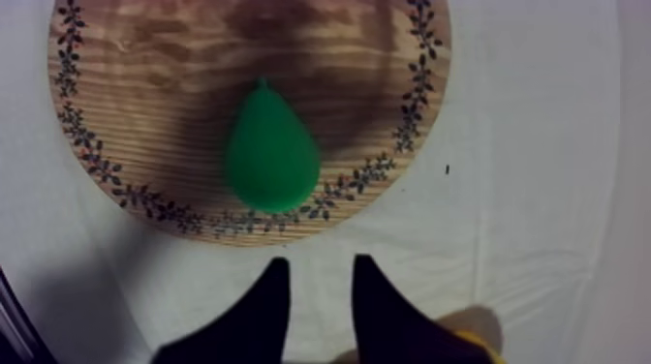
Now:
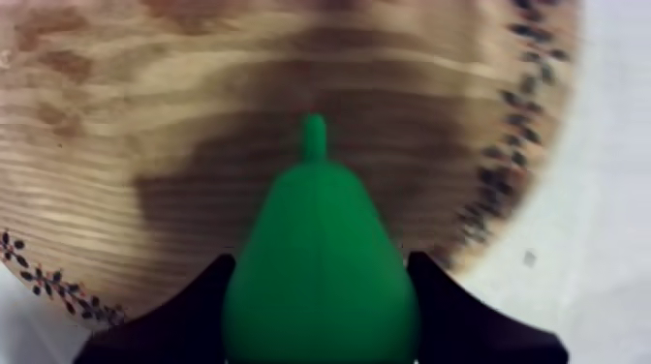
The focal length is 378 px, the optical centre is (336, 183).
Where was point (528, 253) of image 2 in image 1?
[447, 166]
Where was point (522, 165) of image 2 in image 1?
[426, 103]
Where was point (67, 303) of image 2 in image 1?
[147, 209]
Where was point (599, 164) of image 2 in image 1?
[481, 106]
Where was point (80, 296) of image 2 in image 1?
[159, 202]
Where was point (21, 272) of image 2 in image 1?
[113, 189]
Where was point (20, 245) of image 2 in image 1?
[118, 168]
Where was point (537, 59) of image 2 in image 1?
[426, 46]
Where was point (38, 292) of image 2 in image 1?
[124, 205]
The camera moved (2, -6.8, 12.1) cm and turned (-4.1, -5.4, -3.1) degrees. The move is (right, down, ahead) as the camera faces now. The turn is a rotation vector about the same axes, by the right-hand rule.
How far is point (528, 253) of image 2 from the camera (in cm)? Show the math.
In image 1: (447, 166)
Lens distortion: too large to triangulate
Estimated depth ≈ 17.5 cm
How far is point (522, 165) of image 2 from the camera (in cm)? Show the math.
In image 1: (426, 103)
Lens distortion: too large to triangulate
Estimated depth ≈ 14.2 cm
